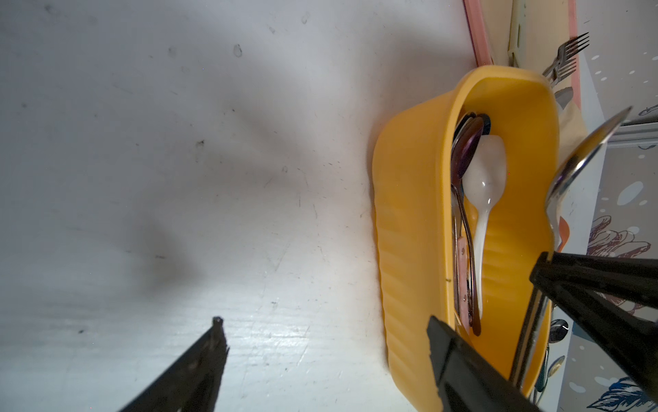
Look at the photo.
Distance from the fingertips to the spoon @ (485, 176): 20 centimetres.
